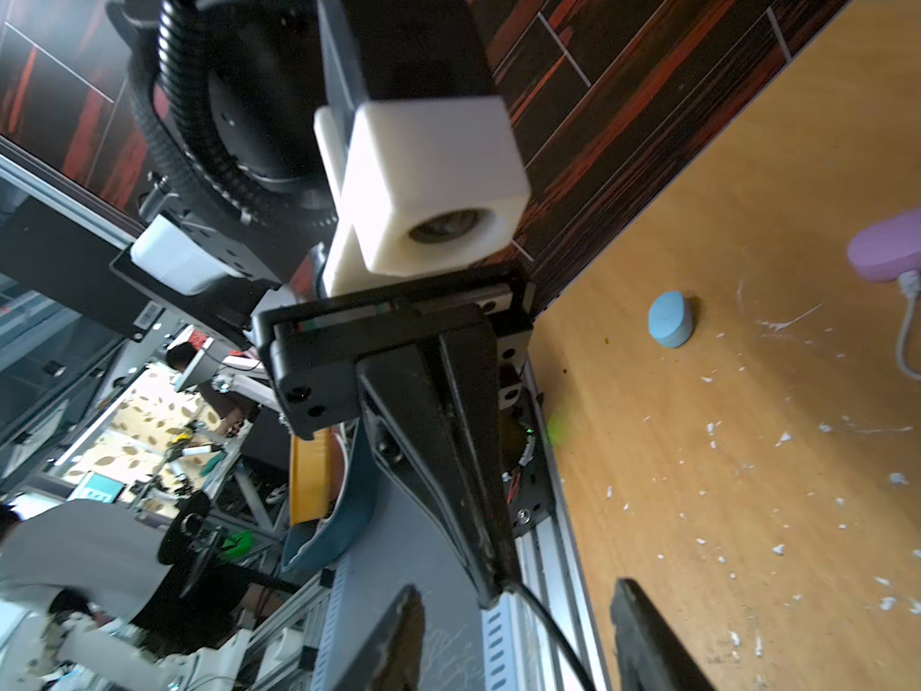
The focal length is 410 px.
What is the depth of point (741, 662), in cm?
26.0
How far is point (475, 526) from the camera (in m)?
0.126
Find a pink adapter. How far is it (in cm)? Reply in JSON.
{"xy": [913, 240], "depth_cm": 28.9}
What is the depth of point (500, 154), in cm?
8.6
